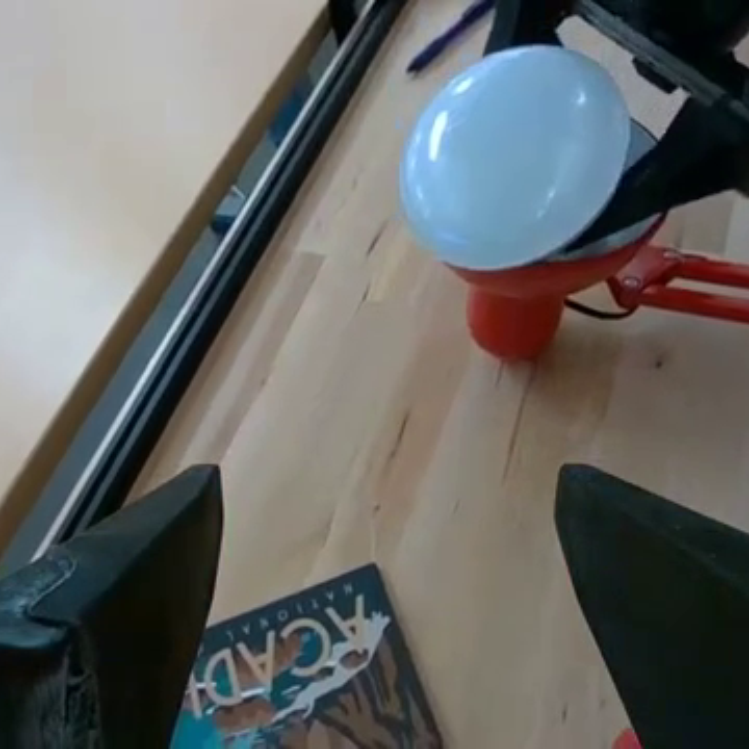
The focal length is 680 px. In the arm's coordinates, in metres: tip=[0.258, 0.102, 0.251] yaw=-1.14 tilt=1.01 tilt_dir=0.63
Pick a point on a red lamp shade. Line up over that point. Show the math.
Red lamp shade: pixel (531, 294)
Going straight down, the gripper lands at: (527, 736)
Gap right in the image ≈ 0.038 m
Gap up in the image ≈ 0.165 m
Image right, in the arm's axes = (cos(yaw), sin(yaw)) = (cos(-1.14), sin(-1.14)) = (0.418, -0.909)
Image up, in the arm's axes = (-sin(yaw), cos(yaw)) = (0.909, 0.418)
Move = gap right × image right + gap up × image up = 0.038 × (0.418, -0.909) + 0.165 × (0.909, 0.418) = (0.166, 0.034) m
New position = tip + move = (0.258, 0.102) + (0.166, 0.034) = (0.424, 0.136) m
Distance to move = √(0.166² + 0.034²) = 0.169 m
Lined up to begin with (within 0.02 m)? 0.169 ≥ 0.02, so no
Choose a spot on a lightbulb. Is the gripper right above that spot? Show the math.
Lightbulb: pixel (521, 155)
Going straight down, the gripper lands at: (527, 736)
Gap right in the image ≈ 0.041 m
Gap up in the image ≈ 0.182 m
Image right, in the arm's axes = (cos(yaw), sin(yaw)) = (cos(-1.14), sin(-1.14)) = (0.418, -0.909)
Image up, in the arm's axes = (-sin(yaw), cos(yaw)) = (0.909, 0.418)
Move = gap right × image right + gap up × image up = 0.041 × (0.418, -0.909) + 0.182 × (0.909, 0.418) = (0.183, 0.039) m
New position = tip + move = (0.258, 0.102) + (0.183, 0.039) = (0.441, 0.141) m
Distance to move = √(0.183² + 0.039²) = 0.187 m
Lined up (within 0.02 m)? 0.187 ≥ 0.02, so no
